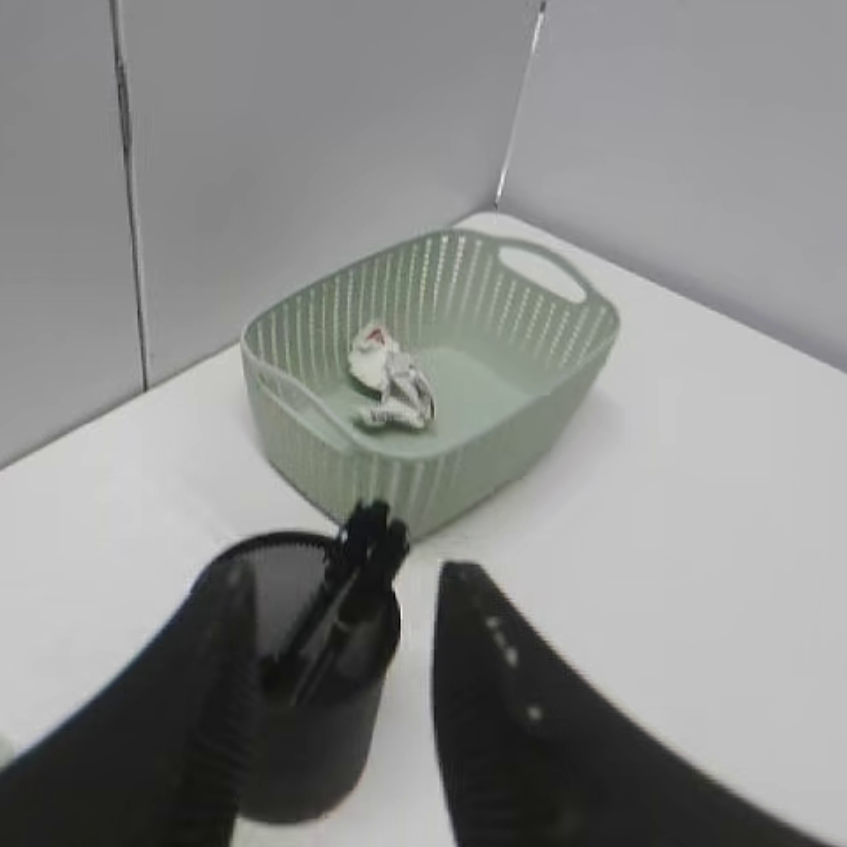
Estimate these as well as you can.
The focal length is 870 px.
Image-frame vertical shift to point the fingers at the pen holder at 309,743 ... down
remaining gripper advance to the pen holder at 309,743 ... 5.7 in
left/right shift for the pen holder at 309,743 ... left 0.4 in
